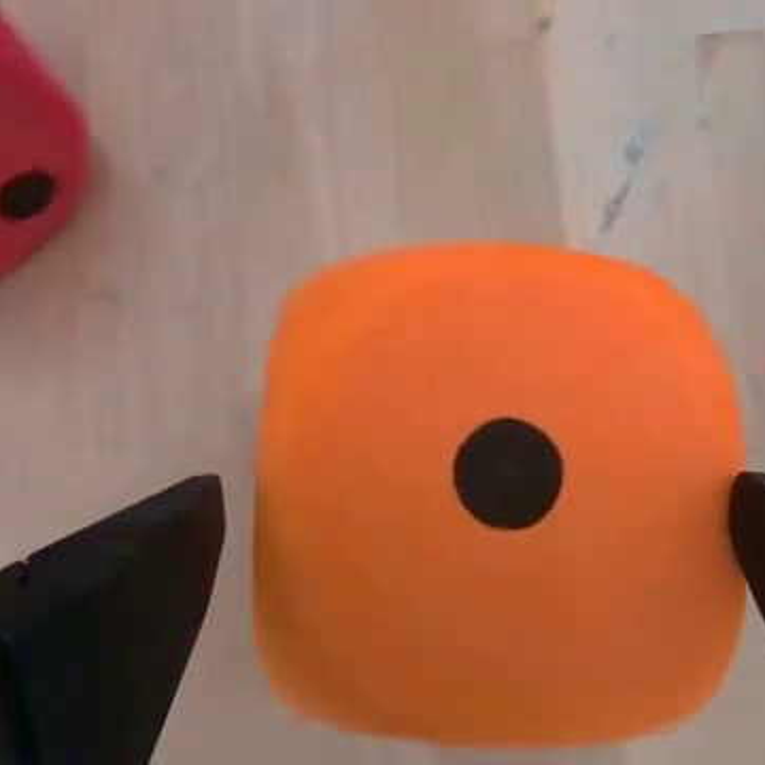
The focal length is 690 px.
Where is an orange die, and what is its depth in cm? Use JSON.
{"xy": [494, 494], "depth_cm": 10.0}
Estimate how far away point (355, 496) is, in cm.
9.8
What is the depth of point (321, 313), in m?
0.11
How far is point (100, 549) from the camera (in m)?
0.08
